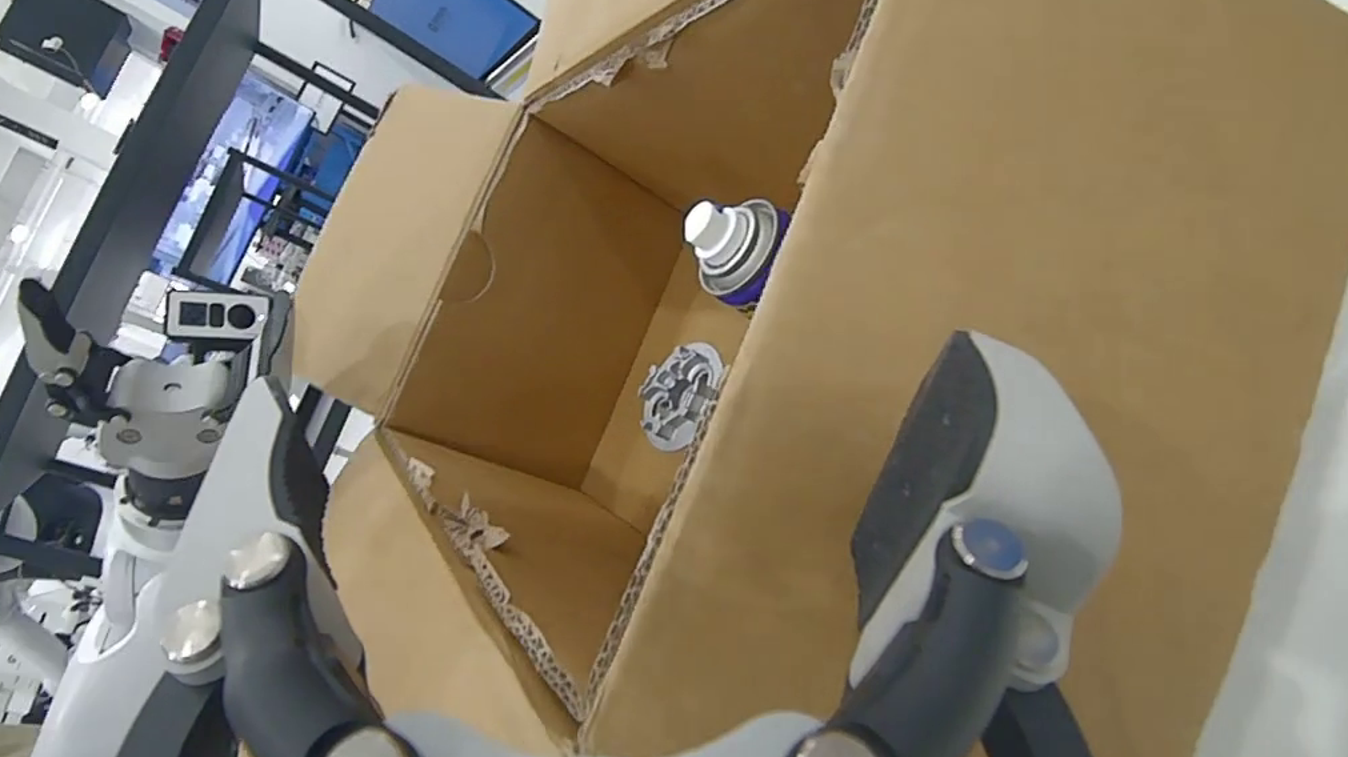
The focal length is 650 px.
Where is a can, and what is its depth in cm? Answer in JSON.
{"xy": [732, 248], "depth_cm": 25.7}
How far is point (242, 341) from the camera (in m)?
0.43
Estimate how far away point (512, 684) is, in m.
0.17
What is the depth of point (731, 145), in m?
0.35
